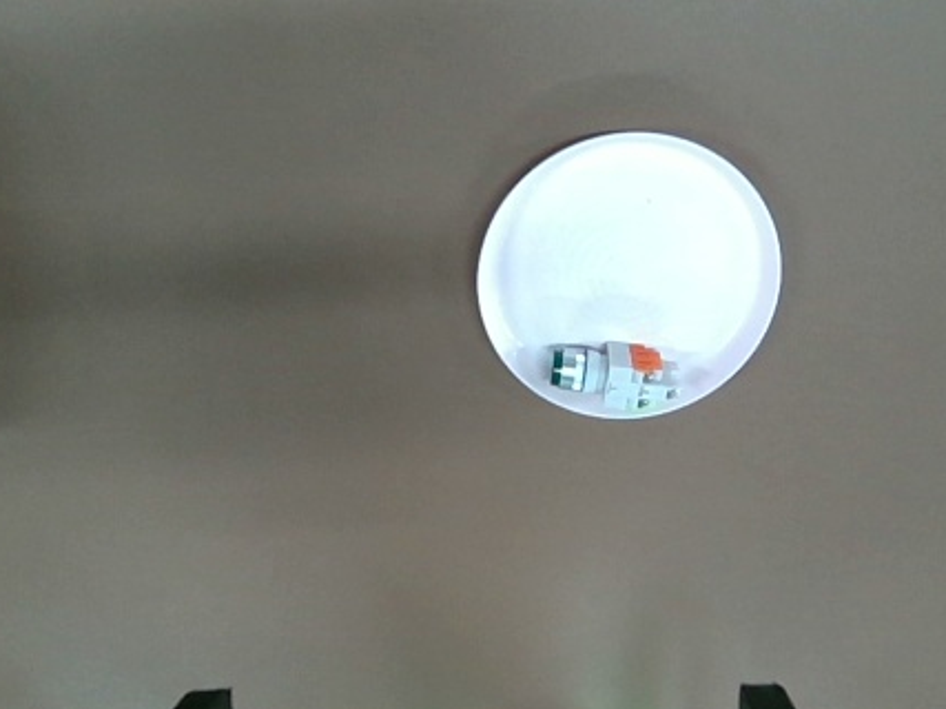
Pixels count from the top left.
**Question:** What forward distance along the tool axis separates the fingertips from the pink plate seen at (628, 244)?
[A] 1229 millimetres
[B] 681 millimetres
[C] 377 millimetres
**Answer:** C

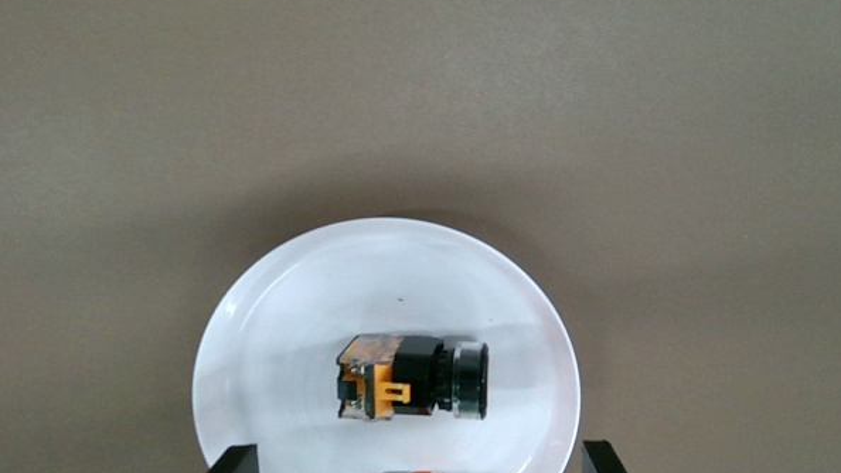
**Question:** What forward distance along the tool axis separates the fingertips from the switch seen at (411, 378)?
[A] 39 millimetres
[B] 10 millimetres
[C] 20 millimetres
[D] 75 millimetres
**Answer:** D

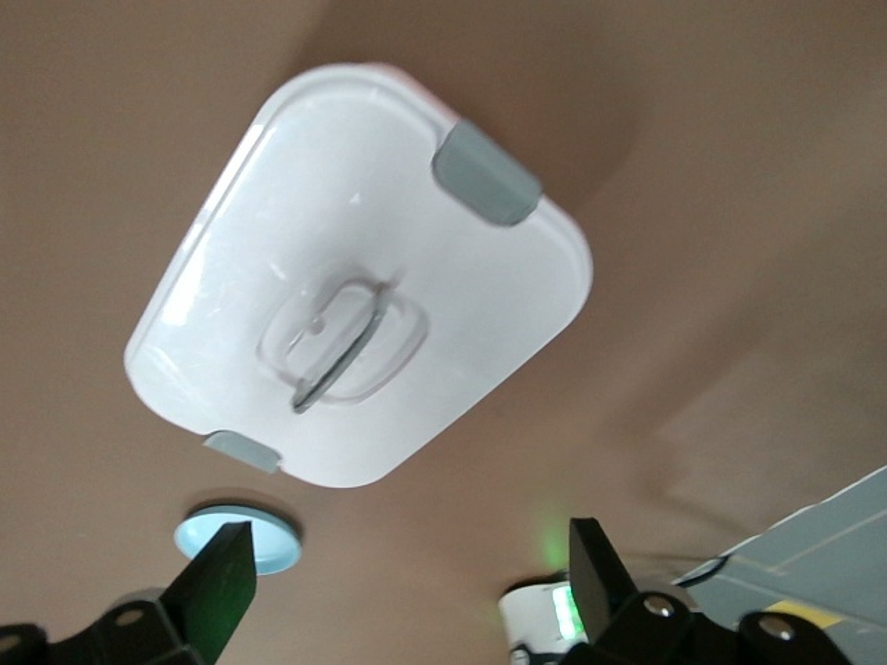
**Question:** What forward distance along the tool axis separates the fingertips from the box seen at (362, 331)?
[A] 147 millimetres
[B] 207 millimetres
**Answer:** B

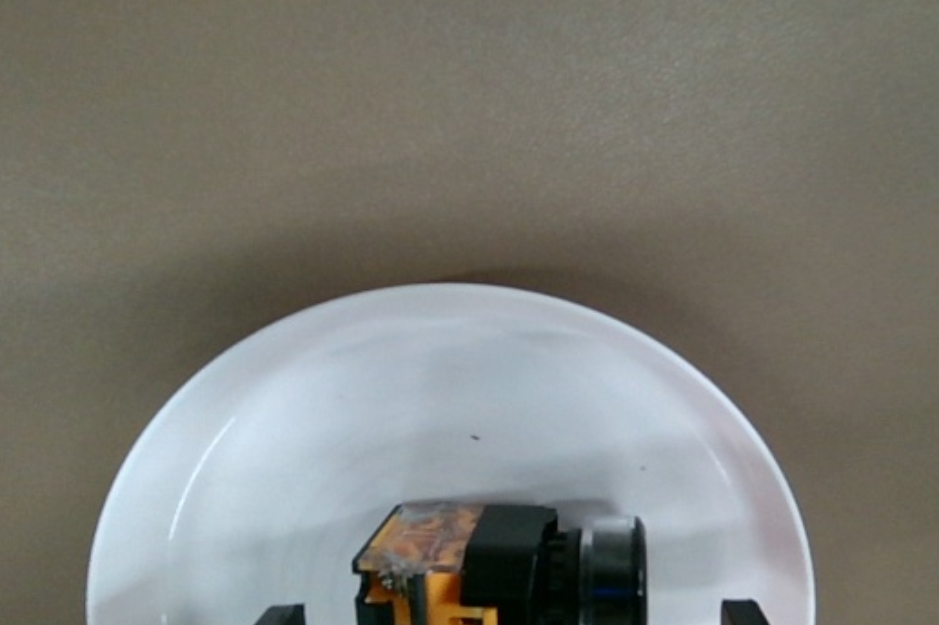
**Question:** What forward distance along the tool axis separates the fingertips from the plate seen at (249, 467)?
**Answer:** 23 millimetres

